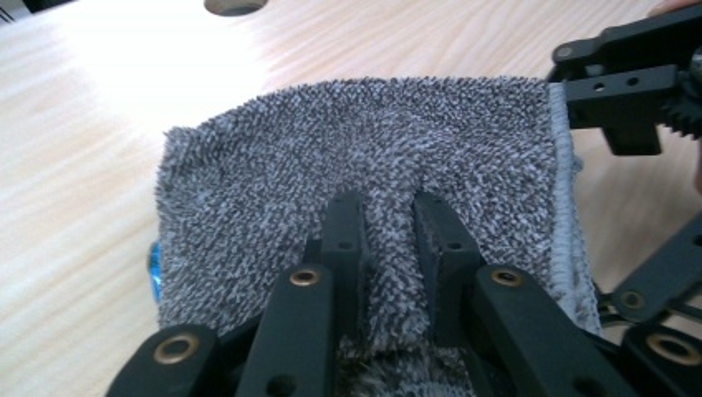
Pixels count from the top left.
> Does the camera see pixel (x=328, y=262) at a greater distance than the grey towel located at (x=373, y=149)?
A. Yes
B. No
B.
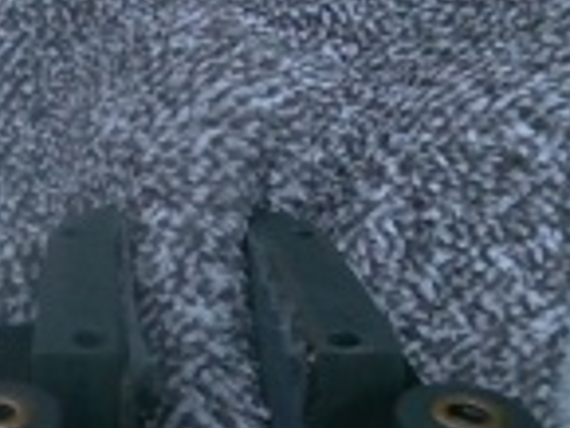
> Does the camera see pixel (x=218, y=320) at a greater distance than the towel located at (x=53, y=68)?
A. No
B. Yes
A.
